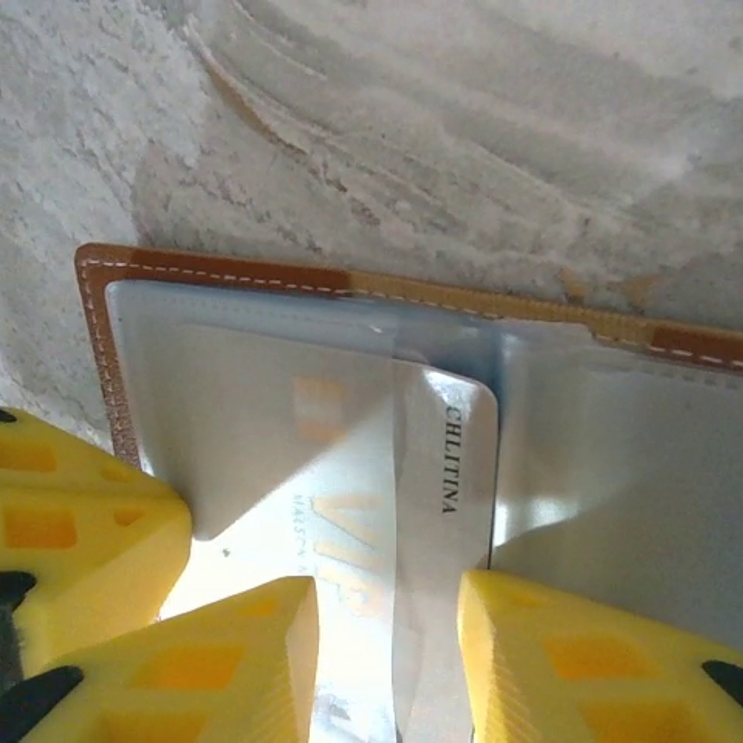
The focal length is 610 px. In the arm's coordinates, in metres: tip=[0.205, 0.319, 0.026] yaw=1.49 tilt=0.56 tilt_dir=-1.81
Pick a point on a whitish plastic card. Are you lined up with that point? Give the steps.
Whitish plastic card: at (431, 465)
Going straight down, the gripper lands at: (406, 584)
Offset right in the picture ≈ 0.004 m
Offset up in the picture ≈ 0.023 m
Picture right, in the arm's axes = (cos(yaw), sin(yaw)) = (cos(1.49), sin(1.49)) = (0.081, 0.997)
Picture up, in the arm's axes = (-sin(yaw), cos(yaw)) = (-0.997, 0.081)
Move = offset right × picture right + offset up × picture up = 0.004 × (0.081, 0.997) + 0.023 × (-0.997, 0.081) = (-0.023, 0.006) m
New position = tip + move = (0.205, 0.319) + (-0.023, 0.006) = (0.182, 0.325) m
Distance to move = √((-0.023)² + 0.006²) = 0.024 m
Lined up (within 0.02 m)? 0.024 ≥ 0.02, so no
